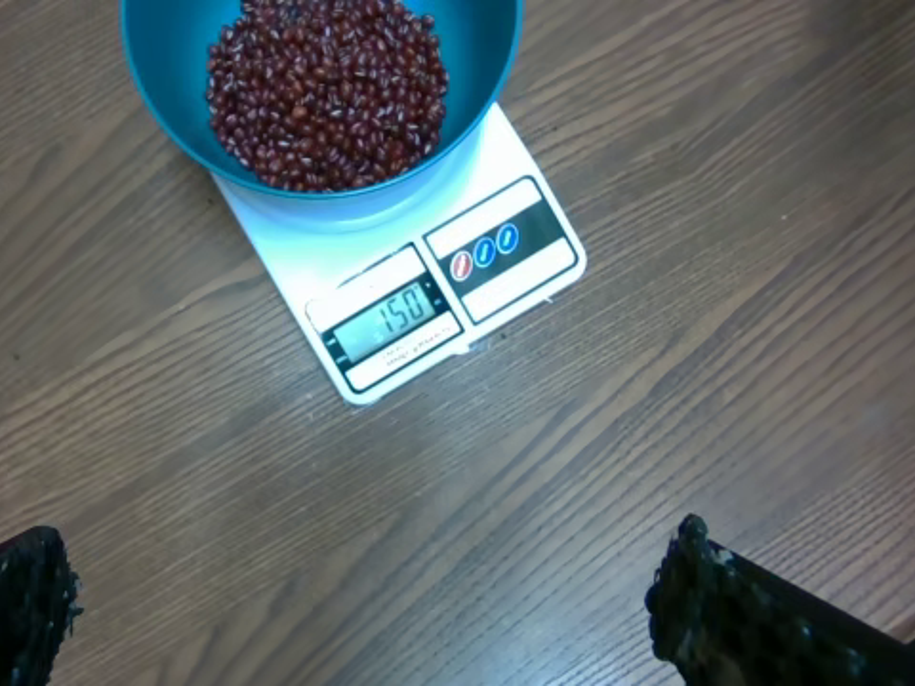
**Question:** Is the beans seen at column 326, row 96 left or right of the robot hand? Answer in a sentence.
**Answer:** Pretty sure it's left.

